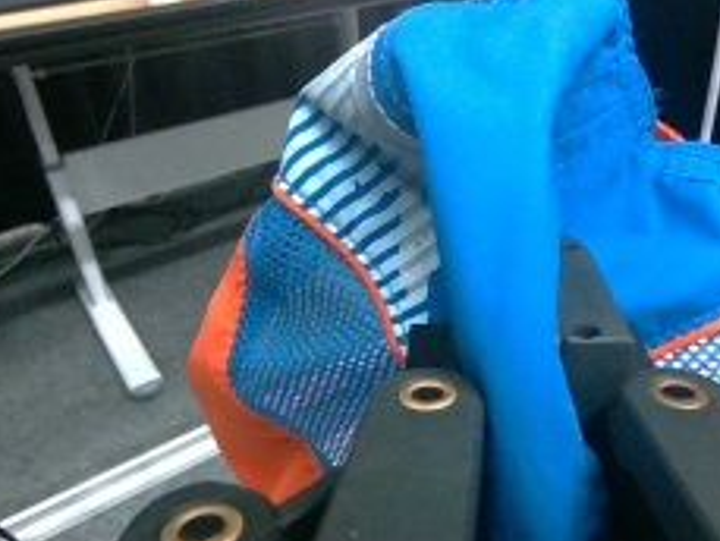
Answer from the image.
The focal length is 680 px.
<question>Give the pixel coordinates of the blue fabric.</question>
<answer>[523, 202]</answer>
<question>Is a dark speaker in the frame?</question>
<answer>no</answer>
<question>depth of the spot at pixel [620, 278]
Report lengths in feet.</question>
<answer>~0.4 feet</answer>
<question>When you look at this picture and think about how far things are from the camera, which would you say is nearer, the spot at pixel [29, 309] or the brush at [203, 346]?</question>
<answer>I can't find the brush in this picture.</answer>
